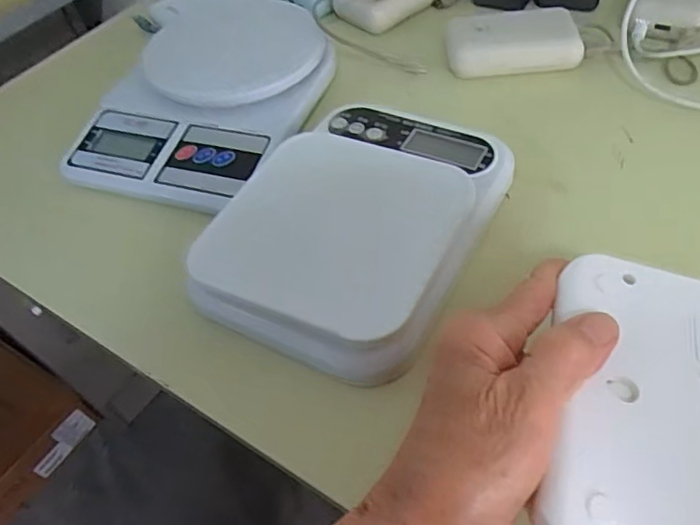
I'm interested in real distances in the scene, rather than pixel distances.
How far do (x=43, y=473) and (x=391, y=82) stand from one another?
3.380ft

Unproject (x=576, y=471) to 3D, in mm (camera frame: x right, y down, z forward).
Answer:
(82, 76, 199)

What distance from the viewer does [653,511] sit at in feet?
0.640

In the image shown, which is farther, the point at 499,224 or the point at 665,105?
the point at 665,105

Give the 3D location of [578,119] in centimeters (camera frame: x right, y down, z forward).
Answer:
(16.6, -10.4, 40.0)

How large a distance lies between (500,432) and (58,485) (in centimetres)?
115.0

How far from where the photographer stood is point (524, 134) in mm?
395

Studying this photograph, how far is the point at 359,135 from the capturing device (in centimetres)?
39.2

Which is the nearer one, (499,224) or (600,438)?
(600,438)

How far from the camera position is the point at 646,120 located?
38.9 centimetres

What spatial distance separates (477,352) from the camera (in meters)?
0.216

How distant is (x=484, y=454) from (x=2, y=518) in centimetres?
118.7

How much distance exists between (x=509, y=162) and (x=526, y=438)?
0.719 feet

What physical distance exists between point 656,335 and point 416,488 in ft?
0.409

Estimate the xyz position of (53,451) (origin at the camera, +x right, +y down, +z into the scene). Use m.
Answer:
(-0.549, 0.352, 1.093)

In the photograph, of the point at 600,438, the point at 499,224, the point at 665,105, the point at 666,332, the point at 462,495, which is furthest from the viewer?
the point at 665,105

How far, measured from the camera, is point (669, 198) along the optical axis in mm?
349

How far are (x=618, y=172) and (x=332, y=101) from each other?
21.9cm

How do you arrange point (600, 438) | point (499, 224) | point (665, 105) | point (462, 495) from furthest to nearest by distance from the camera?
point (665, 105) → point (499, 224) → point (600, 438) → point (462, 495)

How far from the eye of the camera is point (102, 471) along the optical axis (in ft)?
3.683

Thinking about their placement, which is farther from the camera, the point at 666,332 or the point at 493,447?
the point at 666,332

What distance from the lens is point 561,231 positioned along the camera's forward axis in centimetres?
34.2

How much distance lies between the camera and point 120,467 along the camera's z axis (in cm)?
111.8
